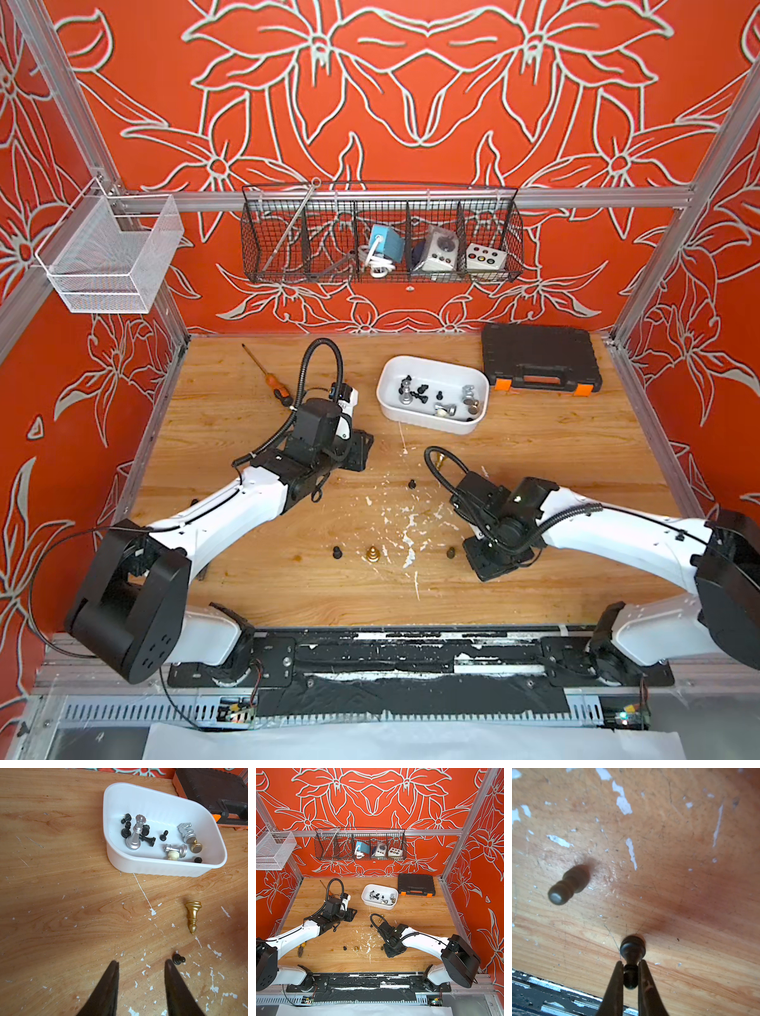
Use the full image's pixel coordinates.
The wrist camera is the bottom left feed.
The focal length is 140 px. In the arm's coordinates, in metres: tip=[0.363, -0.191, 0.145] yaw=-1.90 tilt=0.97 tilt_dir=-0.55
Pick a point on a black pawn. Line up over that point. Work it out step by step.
Black pawn: at (179, 959)
Where the gripper would land: (114, 964)
Error right in the image ≈ 0.101 m
Error up in the image ≈ 0.007 m
Image right, in the arm's axes = (cos(yaw), sin(yaw)) = (cos(-1.90), sin(-1.90)) = (-0.323, -0.946)
Image up, in the arm's axes = (-sin(yaw), cos(yaw)) = (0.946, -0.323)
Move = error right * image right + error up * image up = 0.101 * (-0.323, -0.946) + 0.007 * (0.946, -0.323) = (-0.026, -0.098) m
New position = tip + move = (0.363, -0.191) + (-0.026, -0.098) = (0.337, -0.289) m
Distance to move = sqrt((-0.026)^2 + (-0.098)^2) = 0.101 m
Lined up already (within 0.02 m)? 0.101 >= 0.02, so no
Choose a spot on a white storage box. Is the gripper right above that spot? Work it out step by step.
White storage box: at (165, 869)
Where the gripper would land: (114, 964)
Error right in the image ≈ 0.073 m
Error up in the image ≈ 0.143 m
Image right, in the arm's axes = (cos(yaw), sin(yaw)) = (cos(-1.90), sin(-1.90)) = (-0.323, -0.946)
Image up, in the arm's axes = (-sin(yaw), cos(yaw)) = (0.946, -0.323)
Move = error right * image right + error up * image up = 0.073 * (-0.323, -0.946) + 0.143 * (0.946, -0.323) = (0.112, -0.115) m
New position = tip + move = (0.363, -0.191) + (0.112, -0.115) = (0.475, -0.306) m
Distance to move = sqrt(0.112^2 + (-0.115)^2) = 0.161 m
Lined up (within 0.02 m)? 0.161 >= 0.02, so no
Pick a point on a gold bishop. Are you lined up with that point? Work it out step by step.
Gold bishop: at (193, 916)
Where the gripper would land: (114, 964)
Error right in the image ≈ 0.139 m
Error up in the image ≈ 0.076 m
Image right, in the arm's axes = (cos(yaw), sin(yaw)) = (cos(-1.90), sin(-1.90)) = (-0.323, -0.946)
Image up, in the arm's axes = (-sin(yaw), cos(yaw)) = (0.946, -0.323)
Move = error right * image right + error up * image up = 0.139 * (-0.323, -0.946) + 0.076 * (0.946, -0.323) = (0.027, -0.156) m
New position = tip + move = (0.363, -0.191) + (0.027, -0.156) = (0.390, -0.347) m
Distance to move = sqrt(0.027^2 + (-0.156)^2) = 0.158 m
Lined up (within 0.02 m)? 0.158 >= 0.02, so no
